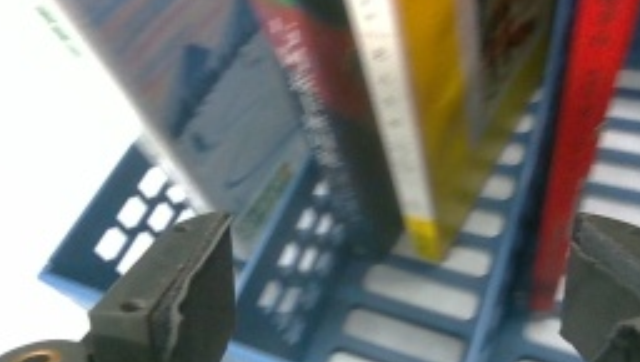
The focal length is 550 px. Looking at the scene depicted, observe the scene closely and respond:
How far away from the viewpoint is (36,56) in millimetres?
463

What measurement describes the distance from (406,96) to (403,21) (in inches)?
1.08

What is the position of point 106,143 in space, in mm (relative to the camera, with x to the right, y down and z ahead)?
(-146, -25, 384)

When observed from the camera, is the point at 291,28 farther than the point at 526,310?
No

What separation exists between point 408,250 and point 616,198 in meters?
0.109

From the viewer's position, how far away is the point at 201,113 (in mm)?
235

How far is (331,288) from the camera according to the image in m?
0.269

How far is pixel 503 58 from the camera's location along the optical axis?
254 millimetres

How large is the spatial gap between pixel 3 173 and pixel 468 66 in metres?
0.330

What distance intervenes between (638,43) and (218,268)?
12.23 inches

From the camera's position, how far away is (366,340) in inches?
10.11

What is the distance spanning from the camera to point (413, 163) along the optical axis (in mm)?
209

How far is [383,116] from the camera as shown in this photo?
192mm

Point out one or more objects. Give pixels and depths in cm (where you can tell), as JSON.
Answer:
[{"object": "yellow-edged book", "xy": [408, 71], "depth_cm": 17.3}, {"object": "red book", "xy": [601, 61]}]

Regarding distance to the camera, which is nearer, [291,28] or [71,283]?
[291,28]

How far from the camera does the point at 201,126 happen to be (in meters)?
0.237

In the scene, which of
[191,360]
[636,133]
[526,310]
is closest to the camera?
[191,360]

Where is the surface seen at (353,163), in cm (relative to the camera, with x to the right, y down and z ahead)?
(1.4, -0.7, 21.5)
